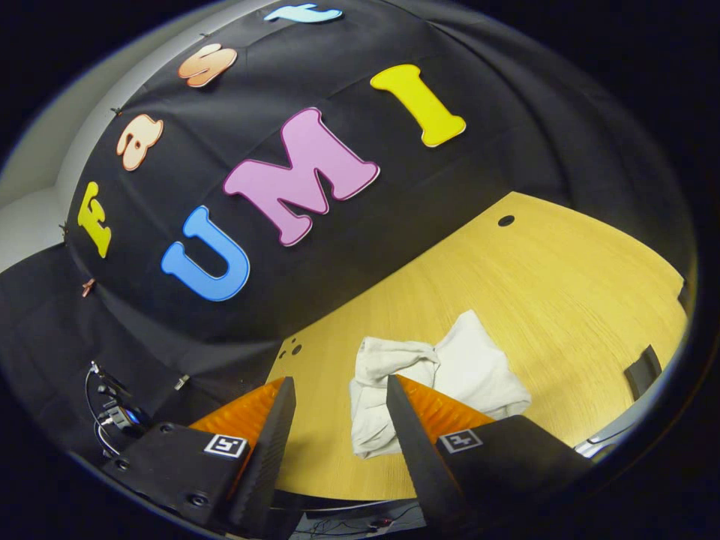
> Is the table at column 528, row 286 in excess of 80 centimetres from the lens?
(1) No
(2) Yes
1
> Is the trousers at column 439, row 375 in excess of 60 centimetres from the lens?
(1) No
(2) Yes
1
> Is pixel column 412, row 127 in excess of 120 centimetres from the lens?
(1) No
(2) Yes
1
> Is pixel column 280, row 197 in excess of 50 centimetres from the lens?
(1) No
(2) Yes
2
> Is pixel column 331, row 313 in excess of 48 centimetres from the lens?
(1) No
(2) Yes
2
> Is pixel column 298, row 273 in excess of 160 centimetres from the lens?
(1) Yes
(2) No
2
